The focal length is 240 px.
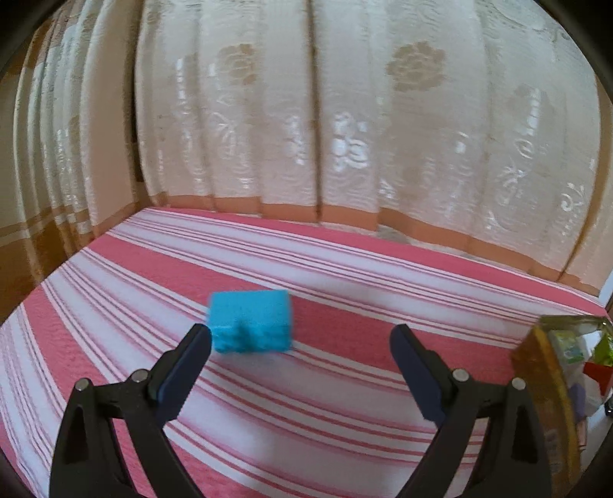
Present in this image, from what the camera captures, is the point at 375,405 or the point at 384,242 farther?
the point at 384,242

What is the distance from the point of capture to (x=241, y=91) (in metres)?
0.273

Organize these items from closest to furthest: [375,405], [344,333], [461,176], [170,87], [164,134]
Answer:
[375,405] < [344,333] < [461,176] < [170,87] < [164,134]

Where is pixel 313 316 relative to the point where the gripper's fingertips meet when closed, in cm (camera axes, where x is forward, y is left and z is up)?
(8.1, -1.2, -1.5)

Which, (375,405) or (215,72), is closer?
(375,405)

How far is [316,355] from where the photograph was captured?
6.95 inches

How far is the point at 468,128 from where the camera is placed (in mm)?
204

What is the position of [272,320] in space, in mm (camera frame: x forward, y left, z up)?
(162, 19, -42)

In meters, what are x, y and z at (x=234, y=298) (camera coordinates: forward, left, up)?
(0.178, 0.051, -0.029)

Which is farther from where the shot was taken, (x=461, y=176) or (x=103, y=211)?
(x=103, y=211)

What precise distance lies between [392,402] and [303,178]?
11.58 inches

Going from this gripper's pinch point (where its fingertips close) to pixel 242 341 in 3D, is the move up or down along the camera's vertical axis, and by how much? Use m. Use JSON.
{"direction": "down", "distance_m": 0.024}

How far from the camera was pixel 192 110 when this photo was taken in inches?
11.63

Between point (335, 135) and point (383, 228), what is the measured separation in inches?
6.75

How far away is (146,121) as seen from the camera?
1.072 feet

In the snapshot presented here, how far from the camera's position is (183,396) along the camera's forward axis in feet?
0.236

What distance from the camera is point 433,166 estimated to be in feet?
0.859

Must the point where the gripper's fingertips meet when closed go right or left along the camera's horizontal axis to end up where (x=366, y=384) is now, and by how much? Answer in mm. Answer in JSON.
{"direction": "right", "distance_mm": 50}

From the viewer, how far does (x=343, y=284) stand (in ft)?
0.818

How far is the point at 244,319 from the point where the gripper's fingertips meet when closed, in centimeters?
5.1

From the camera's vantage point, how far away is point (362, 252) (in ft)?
1.005

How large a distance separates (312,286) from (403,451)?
7.15 inches

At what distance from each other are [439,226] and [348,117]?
0.663 ft

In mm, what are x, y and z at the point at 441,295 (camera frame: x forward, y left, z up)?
(236, -164, -39)

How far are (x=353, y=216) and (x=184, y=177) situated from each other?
1.007 feet

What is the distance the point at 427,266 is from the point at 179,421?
0.323m

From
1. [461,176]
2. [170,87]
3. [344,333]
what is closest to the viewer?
[344,333]
